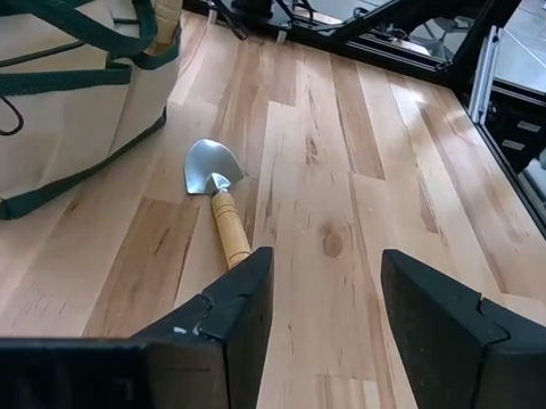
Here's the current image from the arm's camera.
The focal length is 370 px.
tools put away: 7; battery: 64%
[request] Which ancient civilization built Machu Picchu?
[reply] The Inca
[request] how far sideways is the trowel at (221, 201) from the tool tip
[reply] 68 millimetres to the left
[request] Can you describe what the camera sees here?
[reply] A small hand trowel with a wooden handle lies on a light wooden tabletop, between a cream bag with dark green trim and some open space. Two black gripper fingers reach in from the bottom, and a black metal frame with cables is at the top and right.
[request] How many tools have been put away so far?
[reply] 7 tools have been put away so far.
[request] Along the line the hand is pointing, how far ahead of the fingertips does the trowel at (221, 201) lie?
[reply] around 168 millimetres
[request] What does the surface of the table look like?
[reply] It is made of pale wooden strips with visible grain and a few darker knots.
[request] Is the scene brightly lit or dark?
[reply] Brightly lit
